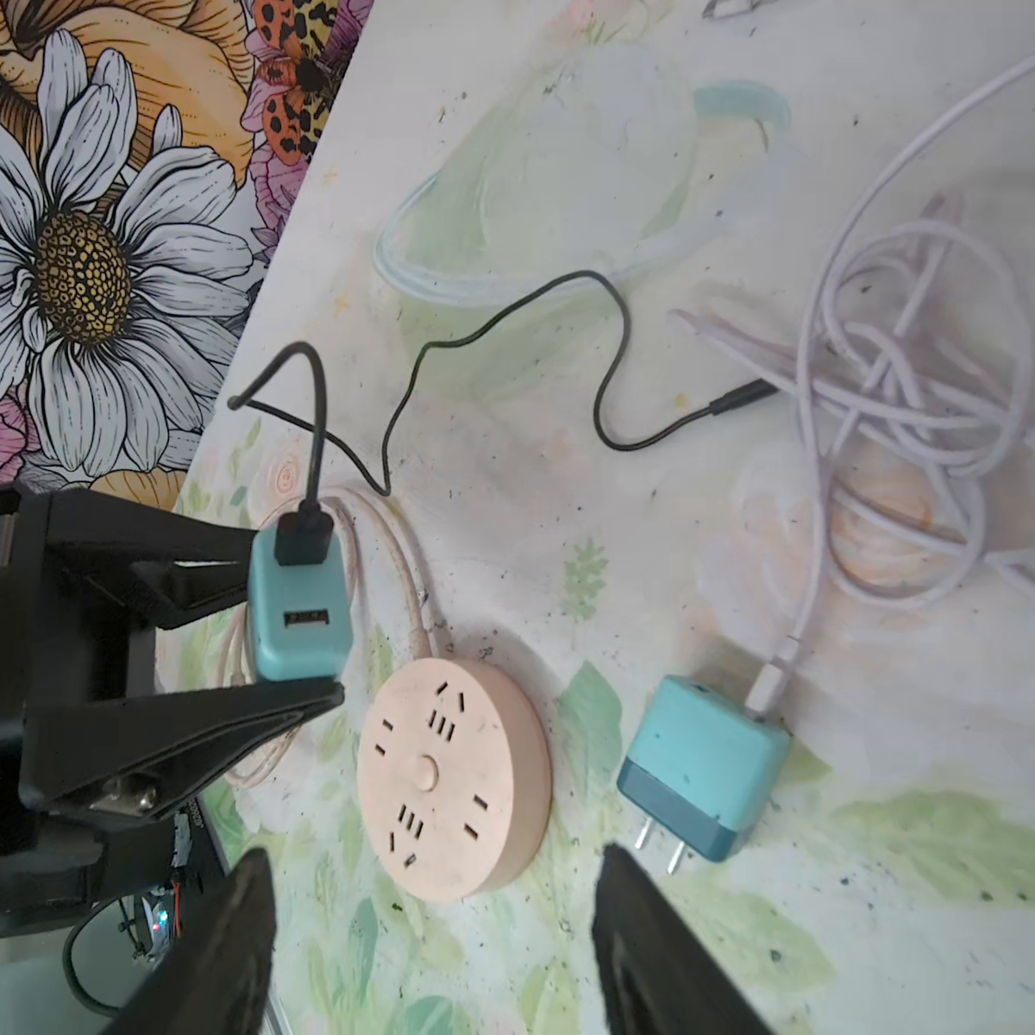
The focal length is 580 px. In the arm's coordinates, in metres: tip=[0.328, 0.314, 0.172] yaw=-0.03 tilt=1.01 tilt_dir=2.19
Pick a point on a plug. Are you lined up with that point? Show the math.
Plug: at (705, 760)
Where the gripper would land if lowered straight down: (722, 799)
Offset right in the picture ≈ -0.004 m
Offset up in the picture ≈ 0.011 m
Picture right, in the arm's axes = (cos(yaw), sin(yaw)) = (cos(-0.03), sin(-0.03)) = (1.000, -0.030)
Picture up, in the arm's axes = (-sin(yaw), cos(yaw)) = (0.030, 1.000)
Move = offset right × picture right + offset up × picture up = -0.004 × (1.000, -0.030) + 0.011 × (0.030, 1.000) = (-0.004, 0.011) m
Target = tip + move = (0.328, 0.314) + (-0.004, 0.011) = (0.324, 0.325) m
Distance to move = √((-0.004)² + 0.011²) = 0.012 m
Lined up (within 0.02 m)? 0.012 < 0.02, so yes
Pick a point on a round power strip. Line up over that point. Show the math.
Round power strip: at (452, 752)
Where the gripper would land if lowered straight down: (722, 799)
Offset right in the picture ≈ -0.114 m
Offset up in the picture ≈ 0.009 m
Picture right, in the arm's axes = (cos(yaw), sin(yaw)) = (cos(-0.03), sin(-0.03)) = (1.000, -0.030)
Picture up, in the arm's axes = (-sin(yaw), cos(yaw)) = (0.030, 1.000)
Move = offset right × picture right + offset up × picture up = -0.114 × (1.000, -0.030) + 0.009 × (0.030, 1.000) = (-0.114, 0.012) m
Target = tip + move = (0.328, 0.314) + (-0.114, 0.012) = (0.214, 0.326) m
Distance to move = √((-0.114)² + 0.012²) = 0.115 m
Lined up already (within 0.02 m)? 0.115 ≥ 0.02, so no
